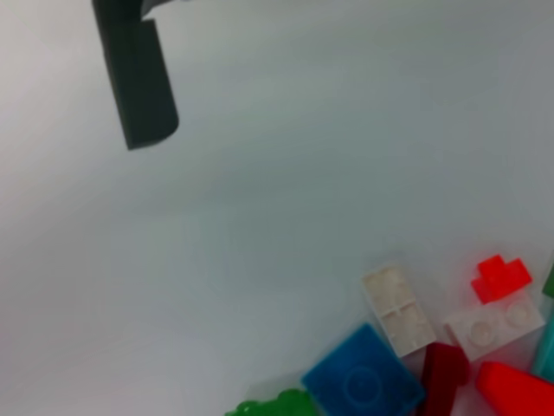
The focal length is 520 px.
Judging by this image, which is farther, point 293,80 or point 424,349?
point 293,80

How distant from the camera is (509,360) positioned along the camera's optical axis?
19.7 centimetres

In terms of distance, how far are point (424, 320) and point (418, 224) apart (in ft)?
0.127

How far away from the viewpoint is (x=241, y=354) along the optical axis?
204mm

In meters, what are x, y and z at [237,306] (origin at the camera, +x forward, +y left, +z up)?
(0.209, 0.018, -0.038)

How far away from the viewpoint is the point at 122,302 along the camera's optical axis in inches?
8.37

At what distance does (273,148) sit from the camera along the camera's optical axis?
226 millimetres

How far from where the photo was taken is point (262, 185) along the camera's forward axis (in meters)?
0.222

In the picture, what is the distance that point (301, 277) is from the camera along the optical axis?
21.1cm

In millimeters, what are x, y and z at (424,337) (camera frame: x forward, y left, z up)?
(196, -53, -47)

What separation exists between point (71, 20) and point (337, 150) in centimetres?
14.0

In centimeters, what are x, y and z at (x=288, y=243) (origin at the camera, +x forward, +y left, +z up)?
(21.4, -0.3, -1.4)

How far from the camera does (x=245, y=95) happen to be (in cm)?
23.3

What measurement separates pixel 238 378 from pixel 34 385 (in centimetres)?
8.0

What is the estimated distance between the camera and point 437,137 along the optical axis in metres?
0.222

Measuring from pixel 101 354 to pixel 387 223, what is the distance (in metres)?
0.125

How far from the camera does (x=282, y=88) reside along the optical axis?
23.3 centimetres

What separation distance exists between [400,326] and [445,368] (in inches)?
0.85

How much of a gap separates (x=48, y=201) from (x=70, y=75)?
6.0 cm
